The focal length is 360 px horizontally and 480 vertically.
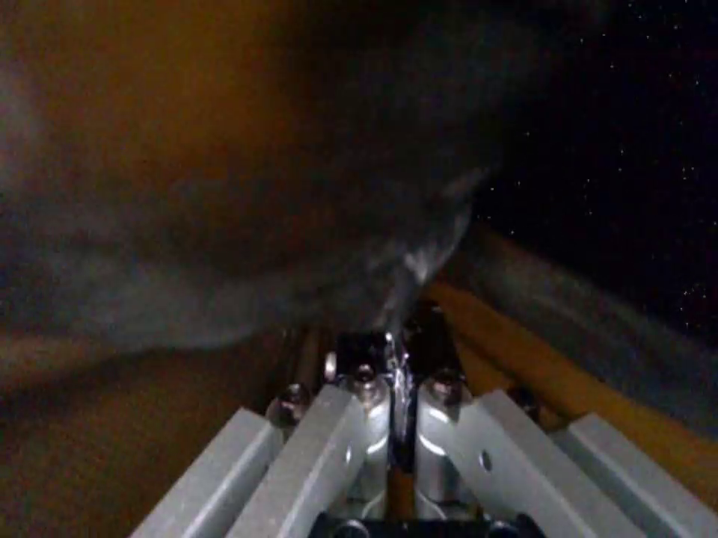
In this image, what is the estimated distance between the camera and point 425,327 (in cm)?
11.5
